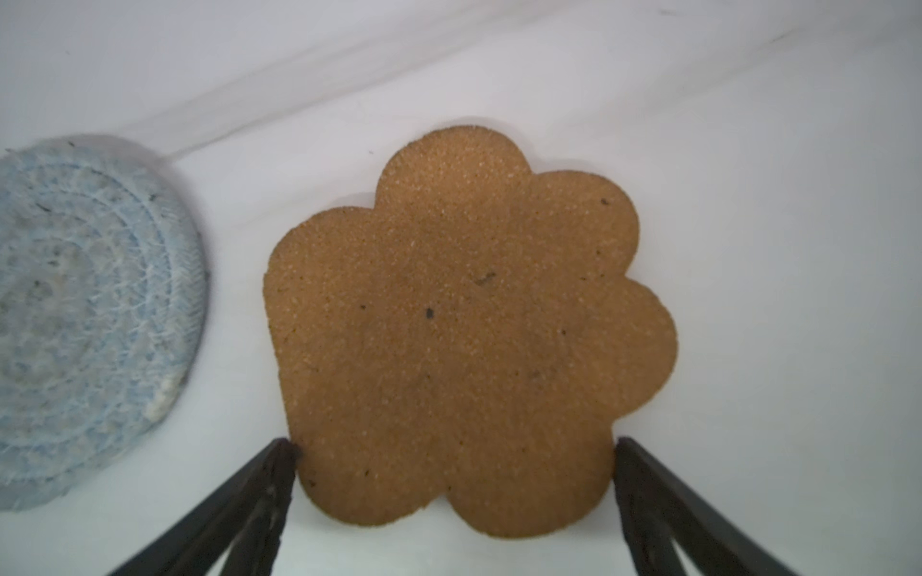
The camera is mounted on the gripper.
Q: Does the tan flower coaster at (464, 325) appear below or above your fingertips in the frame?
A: In the frame, the tan flower coaster at (464, 325) is above the fingertips.
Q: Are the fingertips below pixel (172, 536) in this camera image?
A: No.
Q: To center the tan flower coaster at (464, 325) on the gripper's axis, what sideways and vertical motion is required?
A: It's 0.3 centimeters right and 3.3 centimeters up.
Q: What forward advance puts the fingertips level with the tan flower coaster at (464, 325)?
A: Around 1.8 centimeters forward.
